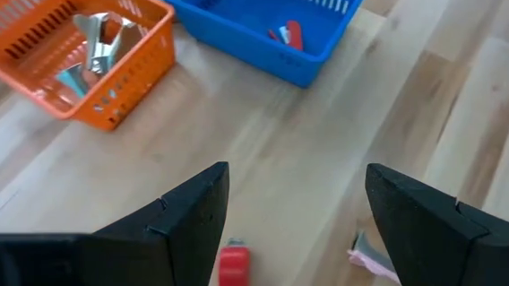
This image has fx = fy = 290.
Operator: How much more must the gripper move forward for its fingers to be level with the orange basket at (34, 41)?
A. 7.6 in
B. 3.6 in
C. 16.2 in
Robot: A
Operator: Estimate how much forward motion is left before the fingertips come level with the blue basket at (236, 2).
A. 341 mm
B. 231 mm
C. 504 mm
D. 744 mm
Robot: B
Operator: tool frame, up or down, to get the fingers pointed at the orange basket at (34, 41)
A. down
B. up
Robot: B
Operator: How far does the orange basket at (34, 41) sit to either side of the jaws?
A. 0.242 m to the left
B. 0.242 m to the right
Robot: A
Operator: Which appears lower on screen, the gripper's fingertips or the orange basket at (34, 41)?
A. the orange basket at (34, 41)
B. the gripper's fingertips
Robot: B
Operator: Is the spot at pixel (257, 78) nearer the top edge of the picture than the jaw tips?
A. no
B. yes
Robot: B
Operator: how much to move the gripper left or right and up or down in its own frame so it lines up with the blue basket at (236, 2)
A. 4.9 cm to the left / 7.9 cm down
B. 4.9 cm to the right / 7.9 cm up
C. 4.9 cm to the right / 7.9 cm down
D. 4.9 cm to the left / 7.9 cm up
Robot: D
